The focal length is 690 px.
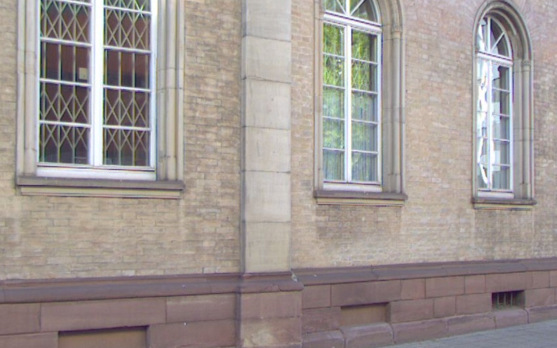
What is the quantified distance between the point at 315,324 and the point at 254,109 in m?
2.47

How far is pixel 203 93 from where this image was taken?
6839 mm

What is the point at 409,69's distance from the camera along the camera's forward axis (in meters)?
9.06

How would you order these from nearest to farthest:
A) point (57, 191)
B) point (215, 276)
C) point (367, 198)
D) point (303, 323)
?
point (57, 191) < point (215, 276) < point (303, 323) < point (367, 198)

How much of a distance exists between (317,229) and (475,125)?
3.83 meters

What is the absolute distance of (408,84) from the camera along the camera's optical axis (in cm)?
905

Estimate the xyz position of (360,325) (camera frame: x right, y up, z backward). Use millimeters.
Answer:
(967, -1733, -8179)

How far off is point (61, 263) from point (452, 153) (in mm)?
5742

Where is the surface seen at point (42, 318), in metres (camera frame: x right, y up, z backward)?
(-2.04, -1.19, -5.82)

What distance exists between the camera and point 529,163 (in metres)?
10.8

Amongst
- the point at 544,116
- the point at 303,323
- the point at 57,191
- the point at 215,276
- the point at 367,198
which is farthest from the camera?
the point at 544,116

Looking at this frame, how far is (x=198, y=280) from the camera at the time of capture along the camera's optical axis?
6697 mm

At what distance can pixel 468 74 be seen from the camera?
987 centimetres

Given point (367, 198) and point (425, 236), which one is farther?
point (425, 236)

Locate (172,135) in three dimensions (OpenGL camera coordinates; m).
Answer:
(-1.02, 0.35, -6.66)

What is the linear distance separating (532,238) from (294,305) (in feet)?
17.5

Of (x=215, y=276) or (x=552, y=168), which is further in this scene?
(x=552, y=168)

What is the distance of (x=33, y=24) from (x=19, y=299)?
2370 millimetres

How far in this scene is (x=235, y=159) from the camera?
698cm

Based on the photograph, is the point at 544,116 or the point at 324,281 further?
the point at 544,116

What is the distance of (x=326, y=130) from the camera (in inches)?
337

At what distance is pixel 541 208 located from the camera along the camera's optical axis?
36.2ft

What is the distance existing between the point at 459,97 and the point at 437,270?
2.35m
